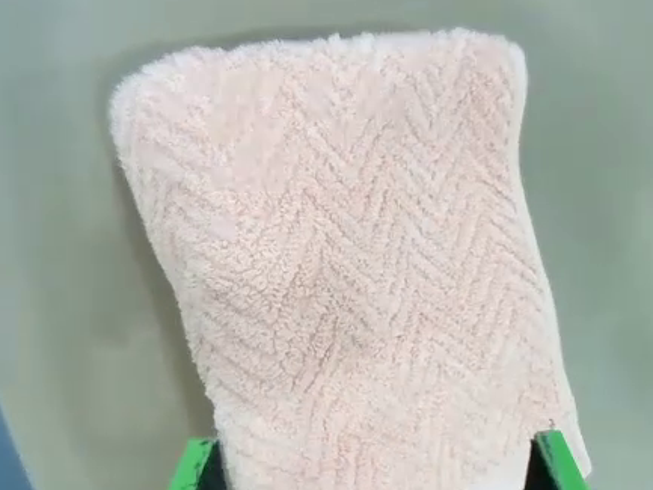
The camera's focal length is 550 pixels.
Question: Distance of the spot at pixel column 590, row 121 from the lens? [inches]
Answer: 14.7 in

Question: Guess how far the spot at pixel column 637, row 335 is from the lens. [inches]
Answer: 15.2 in

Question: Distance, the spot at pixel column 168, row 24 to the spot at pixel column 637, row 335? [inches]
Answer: 15.6 in

